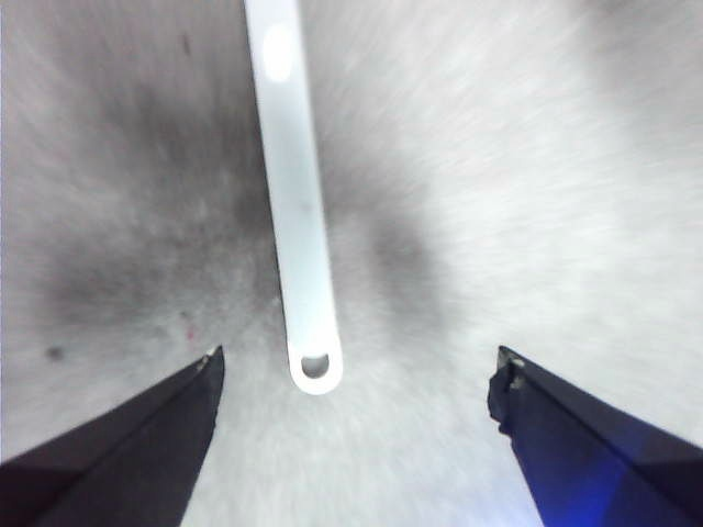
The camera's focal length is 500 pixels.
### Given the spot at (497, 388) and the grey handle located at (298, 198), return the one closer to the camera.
The spot at (497, 388)

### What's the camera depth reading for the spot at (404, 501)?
19.7 cm

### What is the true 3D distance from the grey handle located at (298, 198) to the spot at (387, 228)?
4.2 cm

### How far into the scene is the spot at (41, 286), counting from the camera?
16.9 cm

